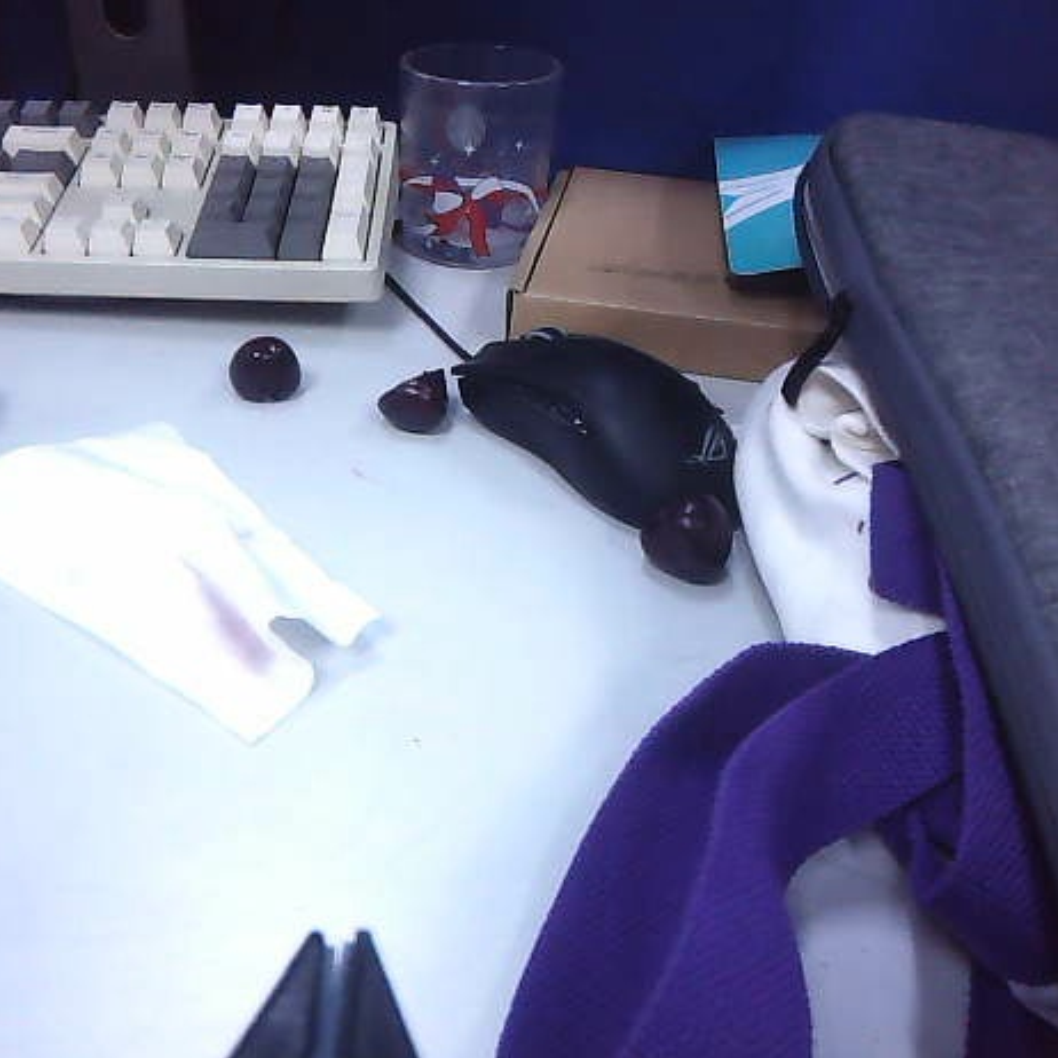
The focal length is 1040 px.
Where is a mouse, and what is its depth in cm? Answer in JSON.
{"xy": [628, 429], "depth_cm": 36.4}
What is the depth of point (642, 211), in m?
0.539
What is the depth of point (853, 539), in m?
0.290
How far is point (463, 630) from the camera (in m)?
0.320
